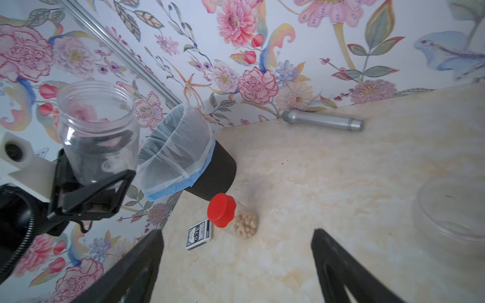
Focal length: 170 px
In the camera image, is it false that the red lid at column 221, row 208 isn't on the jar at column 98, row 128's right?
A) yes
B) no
A
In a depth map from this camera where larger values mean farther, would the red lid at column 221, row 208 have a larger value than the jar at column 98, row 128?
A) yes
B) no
A
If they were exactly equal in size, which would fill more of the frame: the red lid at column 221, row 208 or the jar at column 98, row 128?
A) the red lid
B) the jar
B
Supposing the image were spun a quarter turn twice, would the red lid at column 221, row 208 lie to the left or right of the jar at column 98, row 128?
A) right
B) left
B
